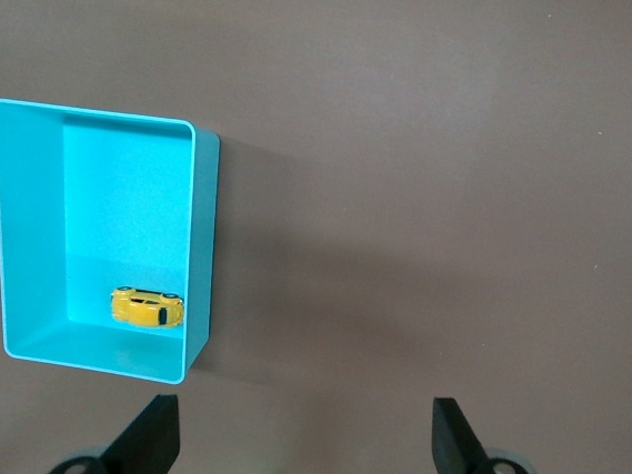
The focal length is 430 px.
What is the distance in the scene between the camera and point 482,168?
1.775 ft

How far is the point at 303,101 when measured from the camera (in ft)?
1.827

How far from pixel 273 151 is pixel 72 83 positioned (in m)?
0.290

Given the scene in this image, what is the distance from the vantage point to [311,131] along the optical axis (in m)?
0.563

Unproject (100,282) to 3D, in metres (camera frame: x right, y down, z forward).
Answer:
(-0.316, 0.067, 0.642)

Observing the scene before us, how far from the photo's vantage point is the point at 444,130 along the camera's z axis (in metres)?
0.539

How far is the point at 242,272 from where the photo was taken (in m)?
0.612

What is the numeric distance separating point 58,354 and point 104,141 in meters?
0.293

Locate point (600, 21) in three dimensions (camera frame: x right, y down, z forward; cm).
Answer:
(33.5, -25.4, 49.2)

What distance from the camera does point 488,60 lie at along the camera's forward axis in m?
0.517

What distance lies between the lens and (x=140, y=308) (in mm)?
598

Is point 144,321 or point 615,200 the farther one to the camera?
point 144,321

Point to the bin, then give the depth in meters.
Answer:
(204, 251), 0.570 meters

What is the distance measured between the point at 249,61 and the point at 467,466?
21.47 inches

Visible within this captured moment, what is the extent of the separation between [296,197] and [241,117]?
12.6cm

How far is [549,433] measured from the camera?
1.949 feet

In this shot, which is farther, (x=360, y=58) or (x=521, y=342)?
(x=521, y=342)

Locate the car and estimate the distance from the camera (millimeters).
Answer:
[148, 308], 597 millimeters

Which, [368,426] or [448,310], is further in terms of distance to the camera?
[368,426]
